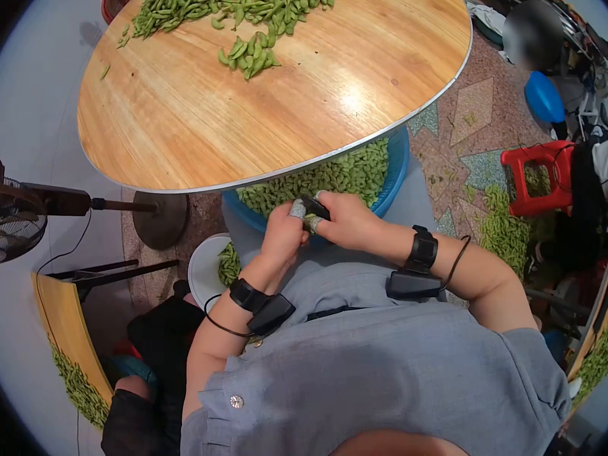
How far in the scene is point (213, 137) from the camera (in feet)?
1.026

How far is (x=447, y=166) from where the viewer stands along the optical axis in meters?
0.987

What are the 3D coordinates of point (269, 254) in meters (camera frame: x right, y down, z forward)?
(-0.049, 0.038, 0.330)

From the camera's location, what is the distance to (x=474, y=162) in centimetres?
97.0

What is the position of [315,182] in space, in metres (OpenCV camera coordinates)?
(0.022, -0.089, 0.446)

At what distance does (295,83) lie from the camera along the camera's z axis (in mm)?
301

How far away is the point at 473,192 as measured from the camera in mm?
972

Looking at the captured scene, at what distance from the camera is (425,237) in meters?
0.272

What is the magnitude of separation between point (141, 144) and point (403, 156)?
50.7 centimetres

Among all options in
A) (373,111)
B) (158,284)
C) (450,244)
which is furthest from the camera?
(158,284)

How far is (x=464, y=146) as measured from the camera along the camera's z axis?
0.967 metres

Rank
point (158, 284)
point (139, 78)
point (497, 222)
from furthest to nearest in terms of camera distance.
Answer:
point (158, 284) → point (497, 222) → point (139, 78)

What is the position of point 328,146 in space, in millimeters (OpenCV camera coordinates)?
(33, -110, 300)

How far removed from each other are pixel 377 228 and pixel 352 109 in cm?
17.1

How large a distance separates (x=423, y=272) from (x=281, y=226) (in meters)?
0.210

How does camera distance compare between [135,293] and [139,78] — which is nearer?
[139,78]

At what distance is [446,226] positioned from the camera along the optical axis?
0.993 metres

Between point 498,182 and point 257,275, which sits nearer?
point 257,275

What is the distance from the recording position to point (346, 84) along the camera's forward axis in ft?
0.957

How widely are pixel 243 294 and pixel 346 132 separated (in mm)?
268

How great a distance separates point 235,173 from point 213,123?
0.092m

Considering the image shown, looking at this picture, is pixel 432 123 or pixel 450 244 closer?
pixel 450 244

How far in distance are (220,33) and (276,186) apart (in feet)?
1.143
